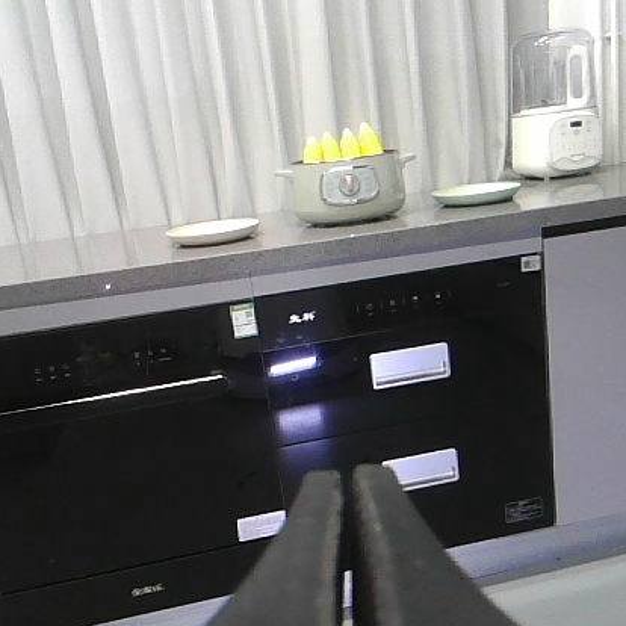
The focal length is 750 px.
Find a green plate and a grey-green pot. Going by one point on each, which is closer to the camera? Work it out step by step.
Green plate: pixel (475, 191), depth: about 173.1 cm
Grey-green pot: pixel (348, 188), depth: about 151.0 cm
Comparison: 151.0 < 173.1
Closer to the camera: grey-green pot
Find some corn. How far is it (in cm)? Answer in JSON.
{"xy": [347, 144], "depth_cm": 168.7}
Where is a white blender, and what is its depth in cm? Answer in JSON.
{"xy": [554, 103], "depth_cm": 198.2}
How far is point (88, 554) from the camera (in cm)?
150.4
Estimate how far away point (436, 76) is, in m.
2.020
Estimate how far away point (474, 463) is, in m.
1.616
